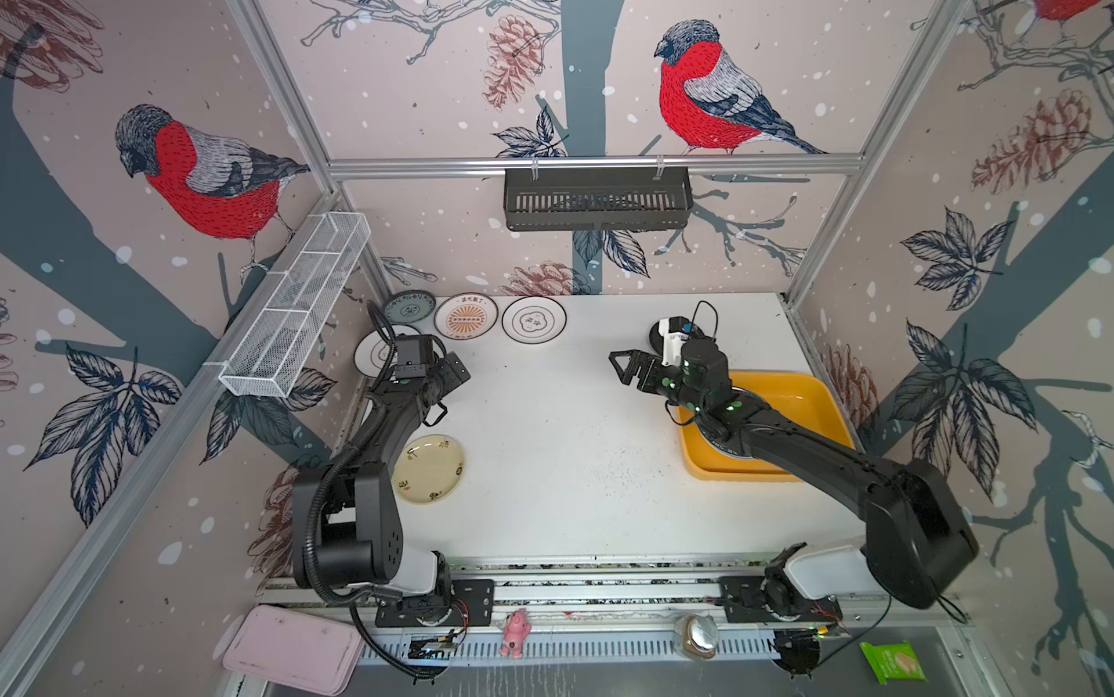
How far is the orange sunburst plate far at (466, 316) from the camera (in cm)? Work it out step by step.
Endpoints: (434, 316), (498, 316)
Physical size ~ 18.2 cm
Size in pixels = 498 - 434 = 64 px
Focal length ~ 420 px
Distance = focal length * physical size / size in pixels = 420 * 18.2 / 64 = 119.4 cm
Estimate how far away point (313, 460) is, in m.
0.913
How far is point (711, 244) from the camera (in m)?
1.139
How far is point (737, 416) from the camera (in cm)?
61.9
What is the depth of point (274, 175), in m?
0.816
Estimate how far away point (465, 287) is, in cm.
123.7
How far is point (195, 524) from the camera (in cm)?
64.2
